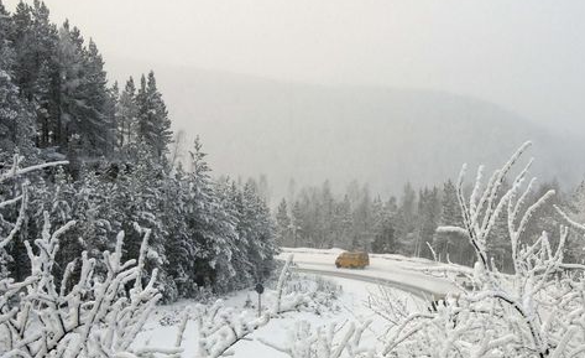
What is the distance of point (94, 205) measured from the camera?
68.7 feet

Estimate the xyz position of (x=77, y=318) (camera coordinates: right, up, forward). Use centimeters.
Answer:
(-95, -62, 200)

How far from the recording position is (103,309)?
199 centimetres

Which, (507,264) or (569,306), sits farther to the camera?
(507,264)

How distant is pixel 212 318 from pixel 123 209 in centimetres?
2134

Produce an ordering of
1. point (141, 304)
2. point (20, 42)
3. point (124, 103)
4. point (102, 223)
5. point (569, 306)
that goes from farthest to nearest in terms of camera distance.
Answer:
1. point (124, 103)
2. point (20, 42)
3. point (102, 223)
4. point (569, 306)
5. point (141, 304)

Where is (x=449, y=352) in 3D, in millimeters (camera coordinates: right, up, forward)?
(1115, -1238, 3394)

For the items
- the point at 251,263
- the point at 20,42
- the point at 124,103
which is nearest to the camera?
the point at 251,263

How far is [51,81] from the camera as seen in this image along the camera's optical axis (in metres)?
38.9

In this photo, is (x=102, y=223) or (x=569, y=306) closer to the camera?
(x=569, y=306)

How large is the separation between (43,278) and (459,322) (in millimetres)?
2608

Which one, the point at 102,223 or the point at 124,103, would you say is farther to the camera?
the point at 124,103

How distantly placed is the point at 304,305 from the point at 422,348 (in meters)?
2.04

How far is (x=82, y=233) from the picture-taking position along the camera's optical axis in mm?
19787

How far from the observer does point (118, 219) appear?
2164 centimetres

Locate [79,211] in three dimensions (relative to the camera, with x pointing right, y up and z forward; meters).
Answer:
(-9.75, -1.48, 20.98)

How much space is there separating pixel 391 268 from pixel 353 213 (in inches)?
1621

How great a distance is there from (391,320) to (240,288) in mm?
22706

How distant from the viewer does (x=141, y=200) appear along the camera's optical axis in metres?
22.6

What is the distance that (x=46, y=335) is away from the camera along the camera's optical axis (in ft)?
6.65

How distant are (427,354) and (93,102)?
43.5m

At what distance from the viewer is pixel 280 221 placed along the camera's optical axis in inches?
2684

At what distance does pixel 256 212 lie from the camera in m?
30.5
